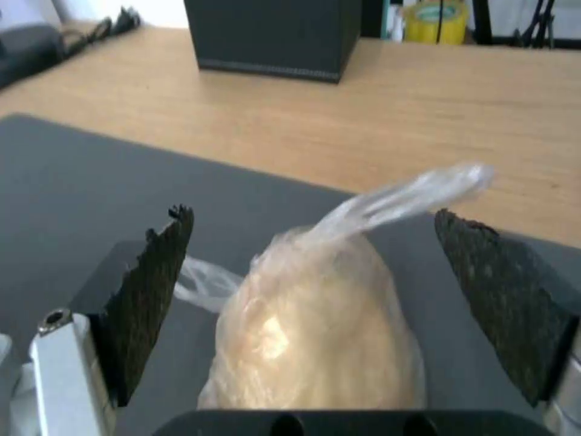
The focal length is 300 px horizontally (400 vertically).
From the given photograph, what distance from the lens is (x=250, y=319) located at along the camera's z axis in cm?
12.1

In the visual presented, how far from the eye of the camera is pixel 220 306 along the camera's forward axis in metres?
0.192

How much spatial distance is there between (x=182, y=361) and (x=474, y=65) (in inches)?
15.07

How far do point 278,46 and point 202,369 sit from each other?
0.293m

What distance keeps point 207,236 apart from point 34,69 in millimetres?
447

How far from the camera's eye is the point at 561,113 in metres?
0.273

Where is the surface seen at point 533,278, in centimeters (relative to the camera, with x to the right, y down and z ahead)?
(6.5, 1.2, 7.8)

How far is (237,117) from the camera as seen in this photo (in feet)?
1.061

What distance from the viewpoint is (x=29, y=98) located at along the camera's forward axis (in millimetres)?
407

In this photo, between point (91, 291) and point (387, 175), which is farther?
point (387, 175)

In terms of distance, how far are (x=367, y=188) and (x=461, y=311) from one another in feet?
0.322

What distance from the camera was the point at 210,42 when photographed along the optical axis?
1.272ft

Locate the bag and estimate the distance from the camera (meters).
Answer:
(315, 332), 0.114 meters

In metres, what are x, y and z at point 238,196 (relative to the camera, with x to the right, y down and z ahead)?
(-0.044, -0.015, 0.249)

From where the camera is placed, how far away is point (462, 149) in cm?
25.7

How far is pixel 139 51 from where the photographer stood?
0.476m

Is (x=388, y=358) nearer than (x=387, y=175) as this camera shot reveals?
Yes
